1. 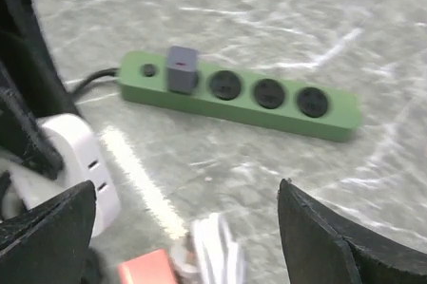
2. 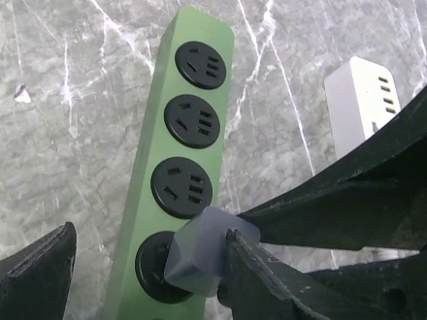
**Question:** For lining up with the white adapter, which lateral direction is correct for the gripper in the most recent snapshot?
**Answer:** Right

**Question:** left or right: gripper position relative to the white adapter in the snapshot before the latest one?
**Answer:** Right

